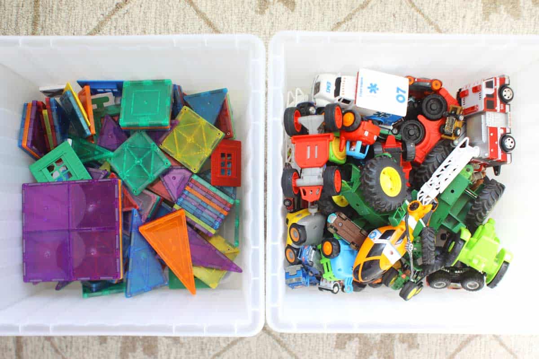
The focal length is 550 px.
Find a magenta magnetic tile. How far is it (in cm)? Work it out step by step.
Position in the image: (72, 230)
Edge pixels: (48, 281), (95, 180)
Span in pixels = sqrt((95 - 48)^2 + (281 - 180)^2) = 111 px
Actual span: about 17.0 cm
Depth = focal length * actual span / span in pixels = 550 * 17.0 / 111 = 84.2 cm
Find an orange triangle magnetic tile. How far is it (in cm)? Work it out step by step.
Position in the image: (172, 245)
Edge pixels: (160, 218), (194, 293)
Span in pixels = sqrt((194 - 160)^2 + (293 - 218)^2) = 82 px
Actual span: about 12.6 cm
Depth = focal length * actual span / span in pixels = 550 * 12.6 / 82 = 84.5 cm
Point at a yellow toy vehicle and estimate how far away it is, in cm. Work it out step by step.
Position in the image: (387, 245)
Edge pixels: (354, 279), (426, 205)
Span in pixels = sqrt((426 - 354)^2 + (279 - 205)^2) = 103 px
Actual span: about 14.4 cm
Depth = focal length * actual span / span in pixels = 550 * 14.4 / 103 = 76.9 cm
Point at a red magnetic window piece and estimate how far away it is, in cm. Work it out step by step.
Position in the image: (227, 164)
Edge pixels: (224, 185), (229, 139)
Span in pixels = sqrt((229 - 224)^2 + (185 - 139)^2) = 46 px
Actual span: about 7.3 cm
Depth = focal length * actual span / span in pixels = 550 * 7.3 / 46 = 87.3 cm
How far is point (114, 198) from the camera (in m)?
0.83
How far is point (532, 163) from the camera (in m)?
0.84
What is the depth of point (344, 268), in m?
0.80
